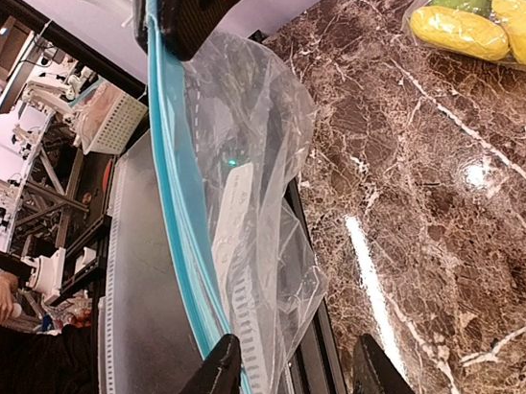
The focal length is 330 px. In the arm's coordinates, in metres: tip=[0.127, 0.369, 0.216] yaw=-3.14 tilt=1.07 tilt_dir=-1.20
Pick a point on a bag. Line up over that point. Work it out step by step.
Bag: pixel (514, 18)
Spot straight below the gripper: (430, 341)
Offset right in the image ≈ 0.161 m
Offset up in the image ≈ 0.255 m
Image right, in the arm's axes = (cos(yaw), sin(yaw)) = (cos(-3.14), sin(-3.14)) = (-1.000, -0.002)
Image up, in the arm's axes = (-sin(yaw), cos(yaw)) = (0.002, -1.000)
Move = offset right · image right + offset up · image up = 0.161 · (-1.000, -0.002) + 0.255 · (0.002, -1.000) = (-0.160, -0.255) m
Target = tip + move = (0.127, 0.369) + (-0.160, -0.255) = (-0.033, 0.114) m
Distance to move = √((-0.160)² + (-0.255)²) = 0.301 m
Lined up before moving (within 0.02 m)? 0.301 ≥ 0.02, so no
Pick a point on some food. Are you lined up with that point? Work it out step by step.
Food: pixel (464, 33)
Spot straight below the gripper: (430, 341)
Offset right in the image ≈ 0.108 m
Offset up in the image ≈ 0.273 m
Image right, in the arm's axes = (cos(yaw), sin(yaw)) = (cos(-3.14), sin(-3.14)) = (-1.000, -0.002)
Image up, in the arm's axes = (-sin(yaw), cos(yaw)) = (0.002, -1.000)
Move = offset right · image right + offset up · image up = 0.108 · (-1.000, -0.002) + 0.273 · (0.002, -1.000) = (-0.107, -0.273) m
Target = tip + move = (0.127, 0.369) + (-0.107, -0.273) = (0.020, 0.096) m
Distance to move = √((-0.107)² + (-0.273)²) = 0.293 m
Lined up (within 0.02 m)? 0.293 ≥ 0.02, so no
